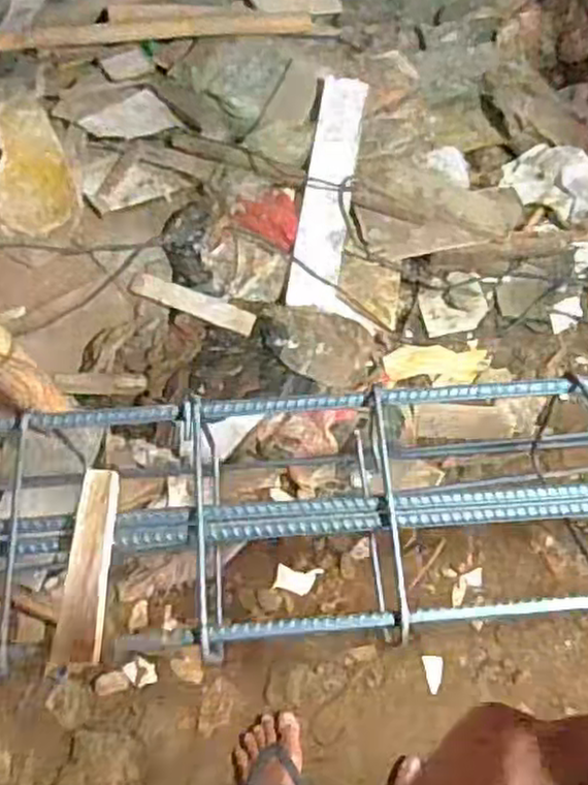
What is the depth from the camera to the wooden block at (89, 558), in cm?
56.5
